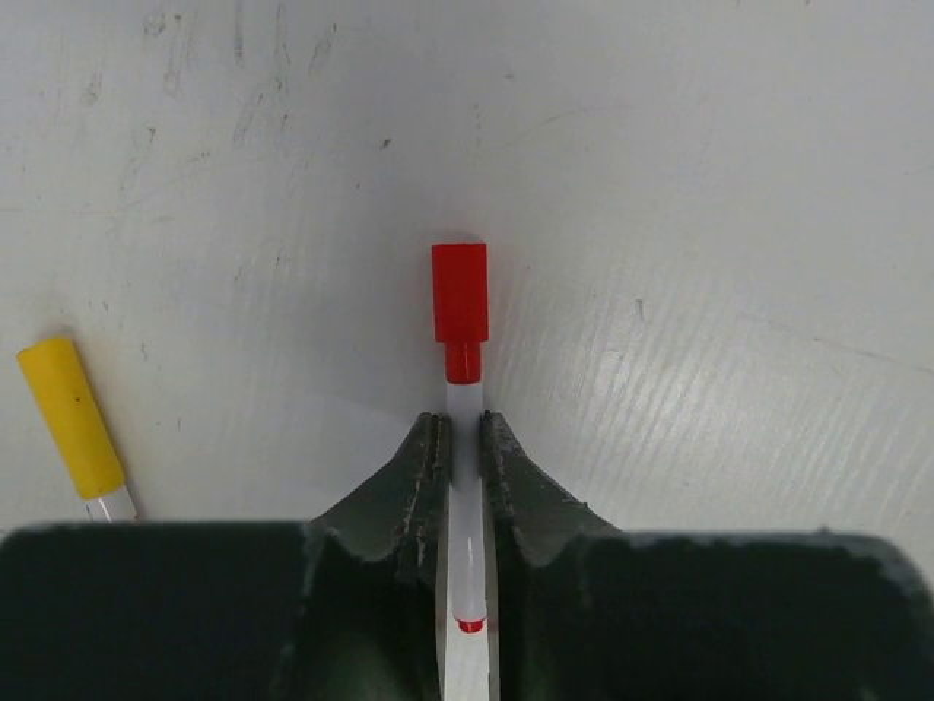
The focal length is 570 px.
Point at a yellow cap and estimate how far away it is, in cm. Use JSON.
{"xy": [50, 364], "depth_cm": 14.2}
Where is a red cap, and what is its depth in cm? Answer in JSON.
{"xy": [458, 263], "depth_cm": 12.8}
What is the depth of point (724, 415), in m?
0.150
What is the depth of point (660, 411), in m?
0.150
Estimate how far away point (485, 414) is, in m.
0.139
